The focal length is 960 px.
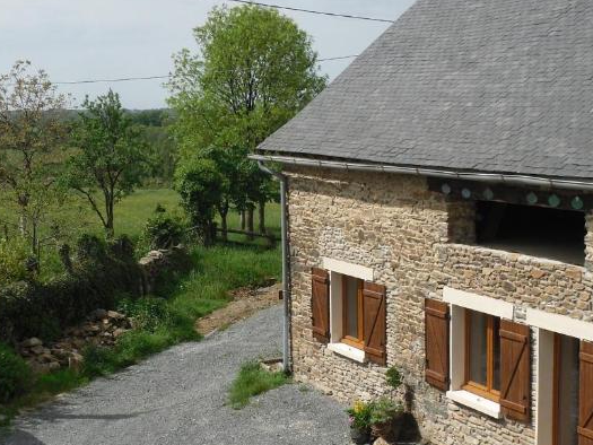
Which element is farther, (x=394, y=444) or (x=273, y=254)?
(x=273, y=254)

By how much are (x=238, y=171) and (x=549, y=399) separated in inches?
732

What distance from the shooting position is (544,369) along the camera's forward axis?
10720 mm

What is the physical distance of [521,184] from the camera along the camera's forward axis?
1038 centimetres

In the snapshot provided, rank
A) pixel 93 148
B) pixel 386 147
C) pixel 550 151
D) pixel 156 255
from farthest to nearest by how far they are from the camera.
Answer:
1. pixel 93 148
2. pixel 156 255
3. pixel 386 147
4. pixel 550 151

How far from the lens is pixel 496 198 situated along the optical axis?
36.0 feet

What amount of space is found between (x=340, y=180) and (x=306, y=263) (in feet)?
5.57

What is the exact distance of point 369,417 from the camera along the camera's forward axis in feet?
41.4

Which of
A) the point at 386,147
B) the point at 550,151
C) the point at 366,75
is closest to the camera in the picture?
the point at 550,151

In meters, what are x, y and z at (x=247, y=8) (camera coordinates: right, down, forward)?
(-1.70, -7.43, 33.74)

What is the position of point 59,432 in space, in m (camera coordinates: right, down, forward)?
(-3.55, 3.14, 14.12)

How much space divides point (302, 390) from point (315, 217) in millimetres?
2789

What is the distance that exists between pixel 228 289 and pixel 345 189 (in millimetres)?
10423

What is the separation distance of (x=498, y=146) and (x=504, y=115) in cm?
69

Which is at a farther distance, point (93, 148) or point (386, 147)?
point (93, 148)

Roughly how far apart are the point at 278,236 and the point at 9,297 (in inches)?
532

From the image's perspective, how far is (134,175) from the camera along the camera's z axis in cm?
2953

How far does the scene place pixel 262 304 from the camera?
2245 centimetres

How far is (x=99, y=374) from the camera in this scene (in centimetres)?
1728

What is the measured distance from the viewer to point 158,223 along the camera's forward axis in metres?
24.2

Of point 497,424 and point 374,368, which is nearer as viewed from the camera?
point 497,424

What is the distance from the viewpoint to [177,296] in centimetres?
2226

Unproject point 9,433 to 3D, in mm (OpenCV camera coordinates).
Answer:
(-4273, 3138, 14006)
